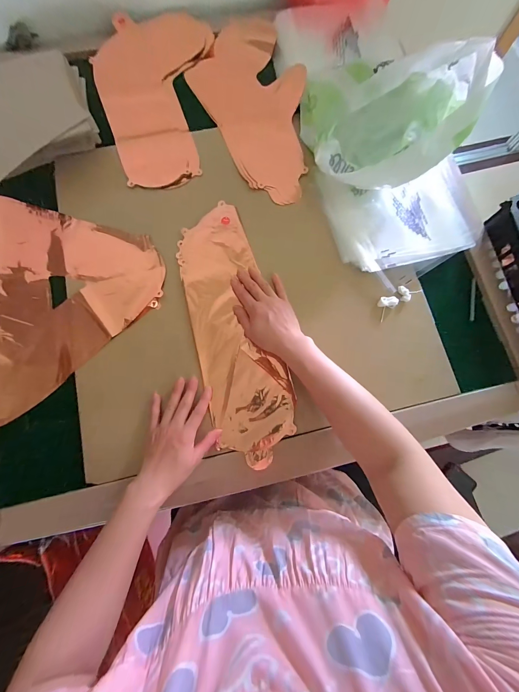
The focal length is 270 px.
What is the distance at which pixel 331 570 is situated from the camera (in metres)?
0.28

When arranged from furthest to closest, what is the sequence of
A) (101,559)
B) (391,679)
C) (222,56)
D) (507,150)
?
1. (507,150)
2. (222,56)
3. (101,559)
4. (391,679)

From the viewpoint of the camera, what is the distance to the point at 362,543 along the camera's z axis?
31.5 cm

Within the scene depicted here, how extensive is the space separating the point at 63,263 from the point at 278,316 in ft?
1.26

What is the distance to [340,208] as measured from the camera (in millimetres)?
498

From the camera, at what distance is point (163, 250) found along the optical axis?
47.0 centimetres

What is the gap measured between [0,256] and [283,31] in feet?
2.36

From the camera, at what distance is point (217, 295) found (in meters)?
0.46

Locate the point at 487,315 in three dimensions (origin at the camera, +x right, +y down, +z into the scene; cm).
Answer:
(39.2, -5.3, 47.1)

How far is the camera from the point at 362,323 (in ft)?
1.53

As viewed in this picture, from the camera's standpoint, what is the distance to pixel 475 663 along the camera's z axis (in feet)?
0.56

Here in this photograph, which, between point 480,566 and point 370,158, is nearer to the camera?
point 480,566

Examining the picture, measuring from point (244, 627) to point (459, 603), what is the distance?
184 mm

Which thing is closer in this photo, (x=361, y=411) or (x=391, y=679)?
(x=391, y=679)

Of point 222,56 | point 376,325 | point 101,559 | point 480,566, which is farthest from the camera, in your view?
point 222,56

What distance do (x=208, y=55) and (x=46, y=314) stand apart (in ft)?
2.04

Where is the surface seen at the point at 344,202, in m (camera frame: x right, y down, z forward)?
(0.157, -0.265, 0.504)

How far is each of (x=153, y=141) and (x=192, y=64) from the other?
21.3cm

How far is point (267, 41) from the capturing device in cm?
57.6

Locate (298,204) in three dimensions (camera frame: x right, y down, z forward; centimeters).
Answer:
(7.1, -25.8, 49.9)

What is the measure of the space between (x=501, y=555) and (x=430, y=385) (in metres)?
0.26

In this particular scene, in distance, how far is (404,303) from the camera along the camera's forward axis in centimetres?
46.8

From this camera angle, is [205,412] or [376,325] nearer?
[205,412]
